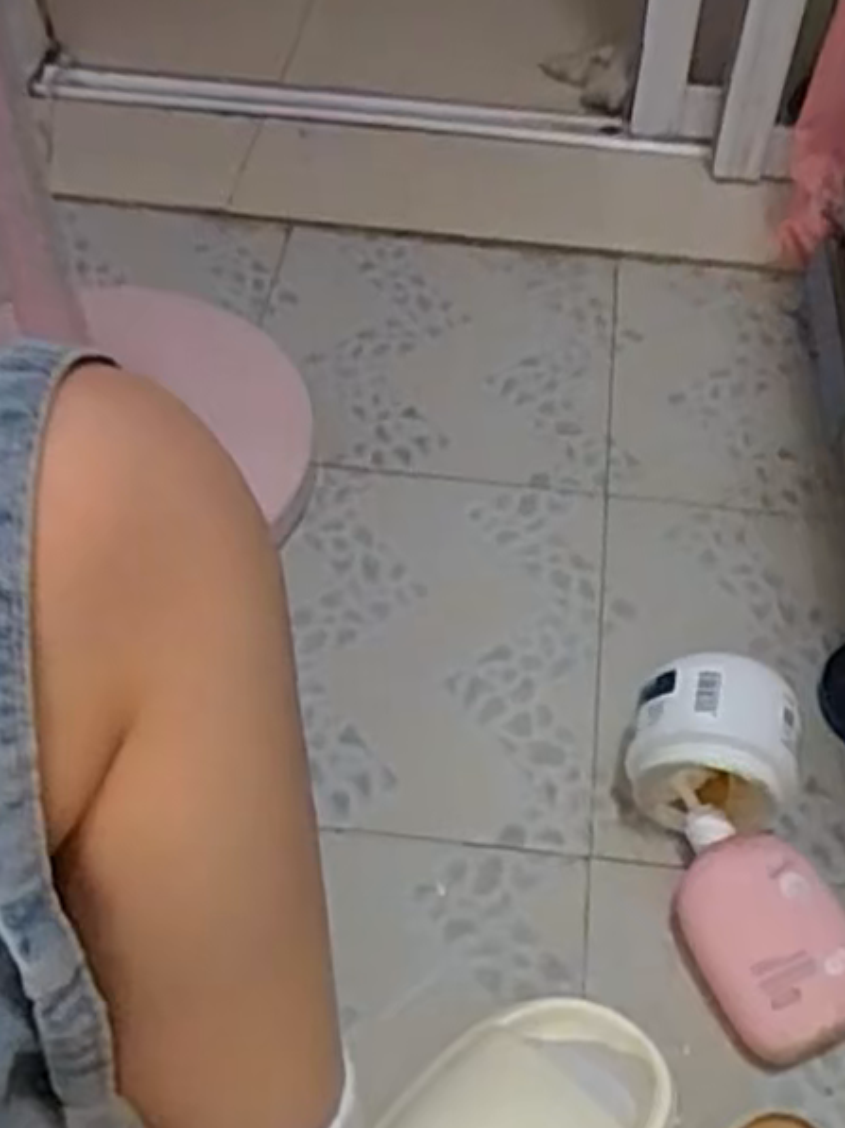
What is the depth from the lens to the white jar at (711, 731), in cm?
73.8
